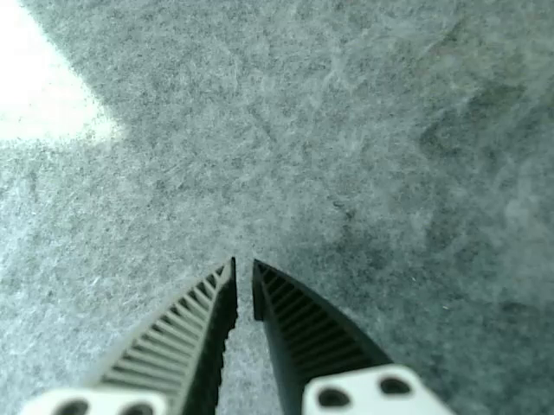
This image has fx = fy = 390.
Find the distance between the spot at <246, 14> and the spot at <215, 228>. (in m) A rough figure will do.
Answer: 0.10 m.
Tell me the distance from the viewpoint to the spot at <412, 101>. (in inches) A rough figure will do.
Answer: 6 in.
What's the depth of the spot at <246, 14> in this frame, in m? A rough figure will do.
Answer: 0.18 m.
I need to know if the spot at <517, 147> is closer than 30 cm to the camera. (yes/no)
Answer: Yes.
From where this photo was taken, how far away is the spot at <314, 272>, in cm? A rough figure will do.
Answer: 14 cm.
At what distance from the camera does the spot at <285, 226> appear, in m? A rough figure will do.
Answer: 0.15 m.
